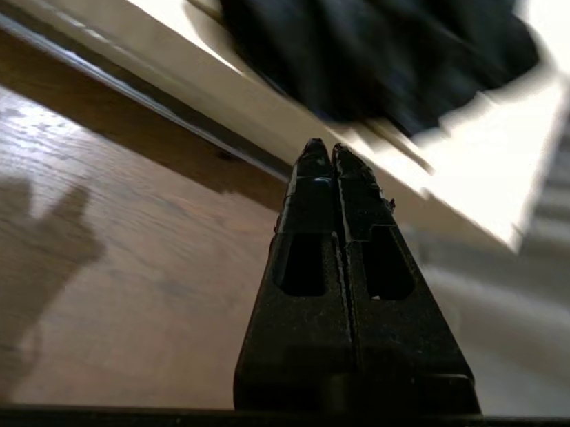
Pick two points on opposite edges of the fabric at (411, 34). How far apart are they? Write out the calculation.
Real size ≈ 15.8 cm
Edge pixels: (231, 34), (528, 34)
Size in the image = 528 - 231 = 297 px
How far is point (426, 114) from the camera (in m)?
0.254
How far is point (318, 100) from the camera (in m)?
0.265
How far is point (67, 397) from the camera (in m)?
0.637
